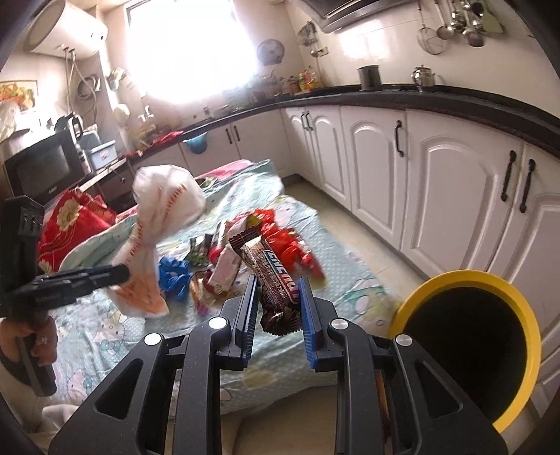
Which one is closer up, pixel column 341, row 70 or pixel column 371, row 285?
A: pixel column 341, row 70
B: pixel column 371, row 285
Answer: B
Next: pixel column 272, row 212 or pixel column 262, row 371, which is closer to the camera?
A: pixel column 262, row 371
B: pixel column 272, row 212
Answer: A
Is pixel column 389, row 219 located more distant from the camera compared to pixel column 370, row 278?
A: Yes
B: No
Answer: A
